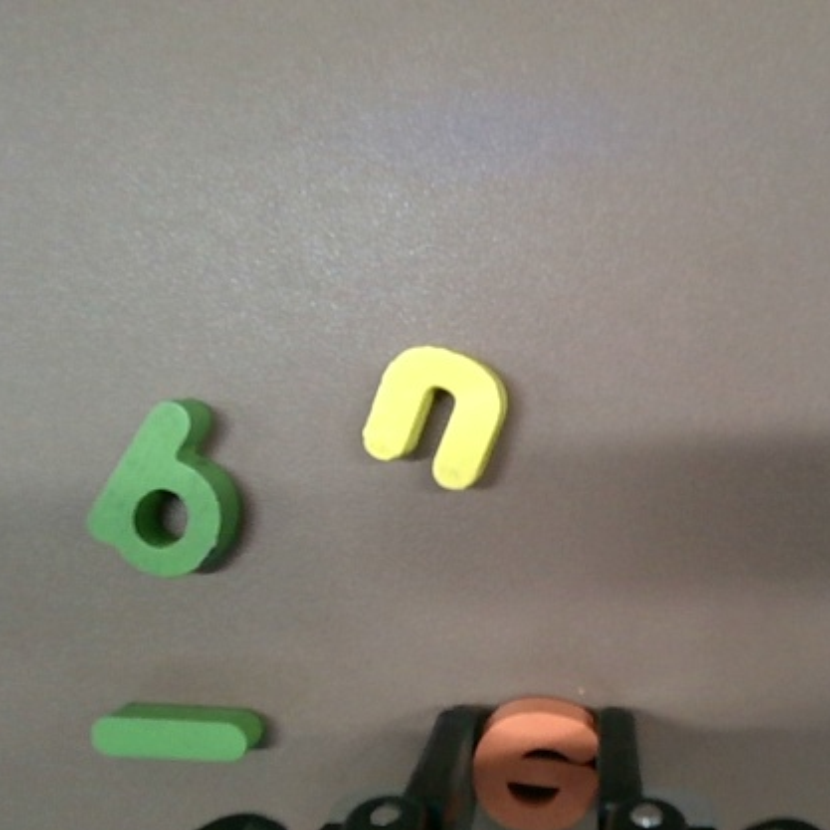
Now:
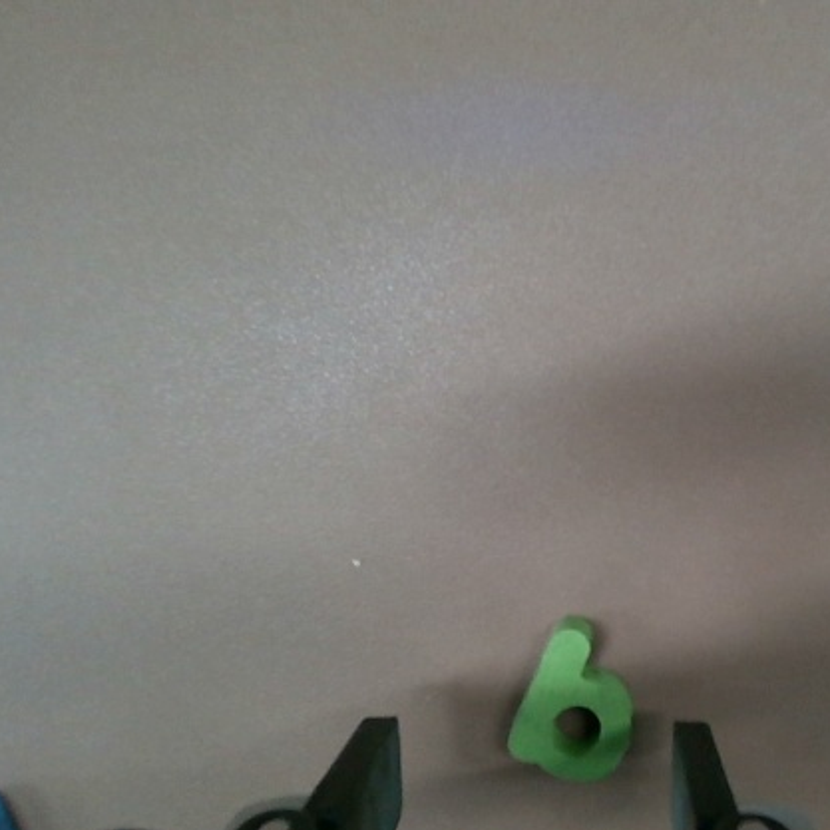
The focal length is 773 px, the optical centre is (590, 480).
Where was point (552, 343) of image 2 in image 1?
[223, 94]
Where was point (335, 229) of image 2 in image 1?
out of view
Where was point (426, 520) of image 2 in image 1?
[58, 261]
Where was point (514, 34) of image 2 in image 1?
out of view
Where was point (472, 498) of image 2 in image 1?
[110, 247]
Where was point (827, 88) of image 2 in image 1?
out of view
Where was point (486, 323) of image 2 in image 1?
[158, 56]
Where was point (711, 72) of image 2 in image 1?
out of view
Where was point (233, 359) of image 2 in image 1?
out of view
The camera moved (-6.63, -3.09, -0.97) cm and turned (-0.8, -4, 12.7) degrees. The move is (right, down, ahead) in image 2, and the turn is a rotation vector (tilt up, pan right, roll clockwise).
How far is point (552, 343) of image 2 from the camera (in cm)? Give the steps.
Match in image 1: (223, 94)
Lens distortion: small
Without the rotation = (223, 94) rotated by (0.8, 4, -12.7) degrees = (211, 176)
Disparity in x = 211 - 552 = -341 px
Pixels from centre = 211 - 590 = -379 px
Depth = (focal length × move right - pixels from centre × move ahead) / disparity = (773 × (-6.63) - (-379) × (-0.97)) / (-341) = (-5124.99 - 367.63) / (-341) = -5492.62 / (-341) = 16.1 cm
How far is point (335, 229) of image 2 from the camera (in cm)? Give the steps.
Match in image 1: out of view, so can't triangulate
Estimated depth ≈ 15.9 cm
